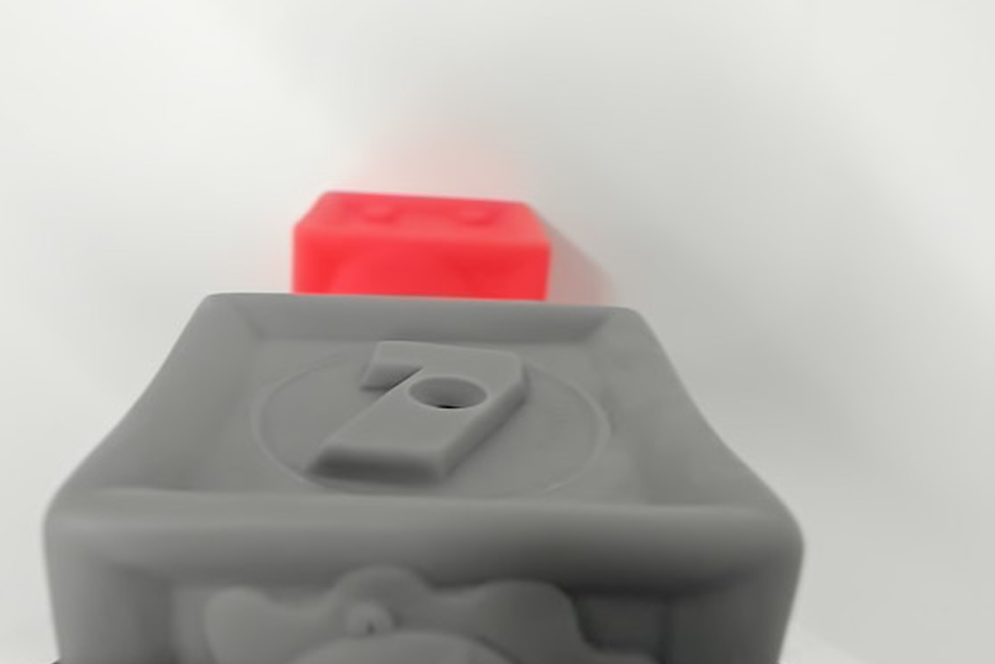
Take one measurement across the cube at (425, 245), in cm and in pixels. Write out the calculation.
Actual span ≈ 5.3 cm
Opposite edges: (294, 241), (548, 249)
Apparent span = √((548 - 294)² + (249 - 241)²) = 254 px
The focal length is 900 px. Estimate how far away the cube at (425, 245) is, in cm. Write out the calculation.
Distance = focal length · actual span / apparent span = 900 · 5.3 / 254 = 18.8 cm
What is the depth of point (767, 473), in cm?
25.6
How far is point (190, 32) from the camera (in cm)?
22.3
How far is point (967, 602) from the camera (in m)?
0.269
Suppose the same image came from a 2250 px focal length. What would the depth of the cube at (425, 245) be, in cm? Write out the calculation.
Distance = focal length · actual span / apparent span = 2250 · 5.3 / 254 = 46.9 cm
